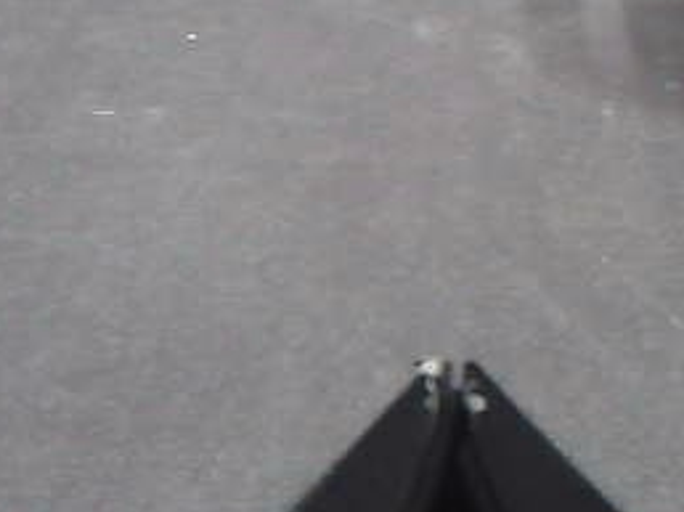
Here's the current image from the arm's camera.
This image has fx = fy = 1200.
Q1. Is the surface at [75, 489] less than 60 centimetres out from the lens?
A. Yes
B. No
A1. A. Yes

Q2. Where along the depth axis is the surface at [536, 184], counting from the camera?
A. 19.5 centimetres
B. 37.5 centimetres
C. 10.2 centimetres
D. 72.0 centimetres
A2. B. 37.5 centimetres

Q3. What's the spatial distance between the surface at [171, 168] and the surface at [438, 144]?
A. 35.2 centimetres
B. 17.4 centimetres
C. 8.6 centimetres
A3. C. 8.6 centimetres

